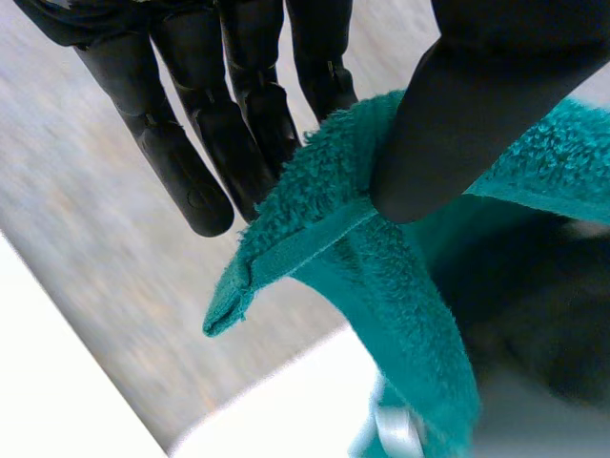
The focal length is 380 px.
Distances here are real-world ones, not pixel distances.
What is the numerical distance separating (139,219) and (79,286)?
12.5 centimetres

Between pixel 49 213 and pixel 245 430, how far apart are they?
15.87 inches

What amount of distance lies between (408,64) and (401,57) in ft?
0.051

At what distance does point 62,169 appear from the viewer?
506 millimetres

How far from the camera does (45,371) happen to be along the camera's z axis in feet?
1.513

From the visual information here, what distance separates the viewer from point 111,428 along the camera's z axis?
47.6 cm

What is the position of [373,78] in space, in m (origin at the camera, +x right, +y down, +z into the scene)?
(0.108, -0.247, 0.601)

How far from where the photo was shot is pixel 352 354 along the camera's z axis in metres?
0.572

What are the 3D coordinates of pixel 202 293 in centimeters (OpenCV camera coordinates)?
(-15.3, 9.1, 55.5)

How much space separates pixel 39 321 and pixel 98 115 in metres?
0.285

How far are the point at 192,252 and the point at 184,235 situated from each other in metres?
0.027

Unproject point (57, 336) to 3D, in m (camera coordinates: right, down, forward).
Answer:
(-0.333, 0.140, 0.497)

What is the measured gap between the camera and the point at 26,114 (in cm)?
49.0

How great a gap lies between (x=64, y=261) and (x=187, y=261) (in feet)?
0.542

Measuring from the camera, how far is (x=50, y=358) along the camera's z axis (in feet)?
1.559

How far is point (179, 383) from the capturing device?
55.6 centimetres

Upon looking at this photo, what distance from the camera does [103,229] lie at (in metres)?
0.524

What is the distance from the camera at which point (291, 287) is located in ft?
1.902
